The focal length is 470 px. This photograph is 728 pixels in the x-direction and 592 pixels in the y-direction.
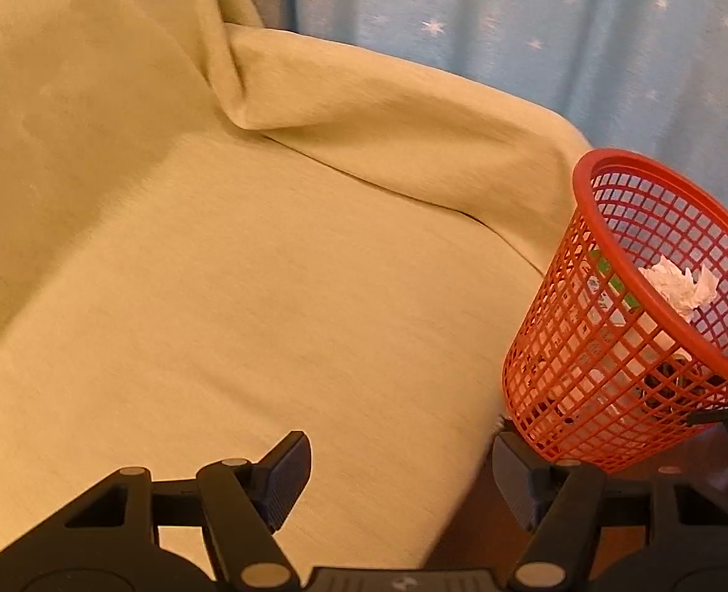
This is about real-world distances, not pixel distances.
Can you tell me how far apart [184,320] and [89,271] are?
153 mm

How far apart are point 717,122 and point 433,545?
58.6cm

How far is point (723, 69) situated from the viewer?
39.9 centimetres

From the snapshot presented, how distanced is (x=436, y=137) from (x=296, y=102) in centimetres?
17.9

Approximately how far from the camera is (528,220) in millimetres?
517

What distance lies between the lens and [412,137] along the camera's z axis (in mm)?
528

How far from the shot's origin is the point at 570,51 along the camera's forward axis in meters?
0.486

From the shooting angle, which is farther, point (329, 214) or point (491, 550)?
point (329, 214)

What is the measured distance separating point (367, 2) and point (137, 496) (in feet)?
2.082

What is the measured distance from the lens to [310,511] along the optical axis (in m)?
0.362

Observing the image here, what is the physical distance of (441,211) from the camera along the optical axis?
57.0 centimetres

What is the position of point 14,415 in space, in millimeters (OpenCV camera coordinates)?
(-374, 114, 390)

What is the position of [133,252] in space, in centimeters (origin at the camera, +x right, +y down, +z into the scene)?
(-26.9, -5.3, 50.7)

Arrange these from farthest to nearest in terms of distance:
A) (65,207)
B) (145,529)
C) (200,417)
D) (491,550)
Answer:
(65,207) > (200,417) > (491,550) > (145,529)

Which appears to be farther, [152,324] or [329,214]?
[329,214]

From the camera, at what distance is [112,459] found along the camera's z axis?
14.77 inches

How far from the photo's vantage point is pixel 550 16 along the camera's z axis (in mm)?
459

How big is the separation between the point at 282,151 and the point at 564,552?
62.7cm

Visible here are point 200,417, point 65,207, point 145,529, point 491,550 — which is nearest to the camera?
point 145,529

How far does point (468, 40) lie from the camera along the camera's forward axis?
1.746 ft

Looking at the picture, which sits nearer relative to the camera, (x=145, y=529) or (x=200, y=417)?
(x=145, y=529)

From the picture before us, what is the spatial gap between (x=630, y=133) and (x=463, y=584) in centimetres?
65.9

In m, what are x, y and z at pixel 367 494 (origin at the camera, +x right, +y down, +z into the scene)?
(0.001, 0.164, 0.372)
